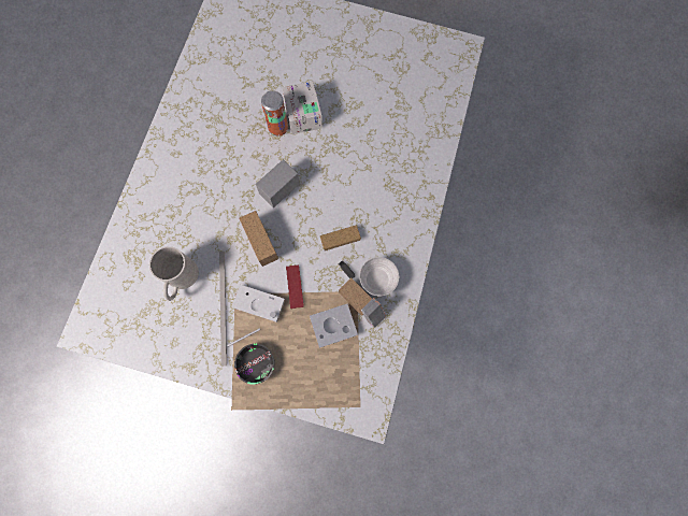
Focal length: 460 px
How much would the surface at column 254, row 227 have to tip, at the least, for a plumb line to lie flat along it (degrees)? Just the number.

90

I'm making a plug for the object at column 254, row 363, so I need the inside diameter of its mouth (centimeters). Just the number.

8.5

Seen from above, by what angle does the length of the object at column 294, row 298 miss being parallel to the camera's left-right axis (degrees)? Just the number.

82

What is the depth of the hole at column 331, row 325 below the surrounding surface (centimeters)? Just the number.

1.7

